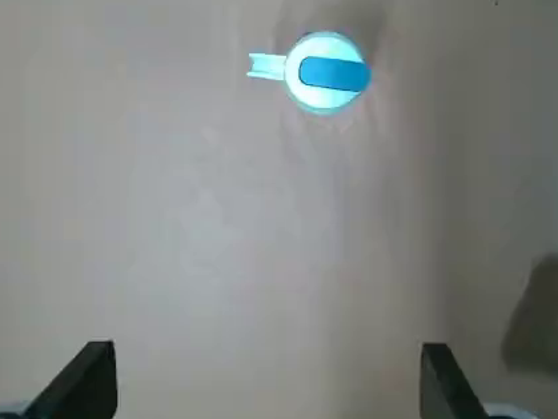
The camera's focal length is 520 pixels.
**Question:** From the wrist camera view, how far is the light blue cap from the fingertips? Use millimetres. Digits only.
**Answer:** 270

